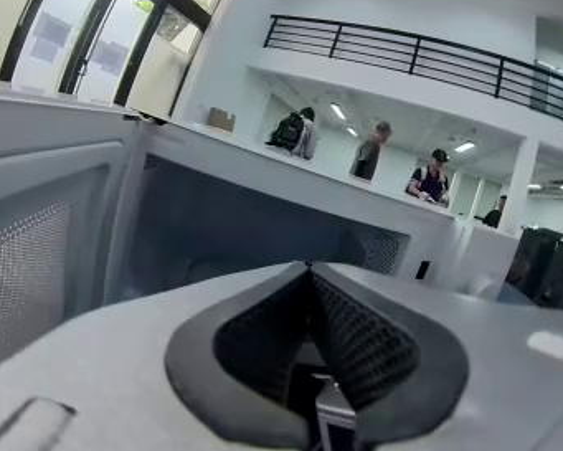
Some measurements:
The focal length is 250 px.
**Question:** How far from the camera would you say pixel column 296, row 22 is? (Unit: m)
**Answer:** Approx. 3.582 metres.

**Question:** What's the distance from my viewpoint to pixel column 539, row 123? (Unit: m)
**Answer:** Approx. 2.418 metres.

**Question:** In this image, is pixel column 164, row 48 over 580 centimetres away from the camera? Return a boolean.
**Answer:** False

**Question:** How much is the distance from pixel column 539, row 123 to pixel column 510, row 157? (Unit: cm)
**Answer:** Approx. 103.1 centimetres.

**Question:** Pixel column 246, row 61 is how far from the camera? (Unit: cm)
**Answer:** Approx. 390.0 centimetres.

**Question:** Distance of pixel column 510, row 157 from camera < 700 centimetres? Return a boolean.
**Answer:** True

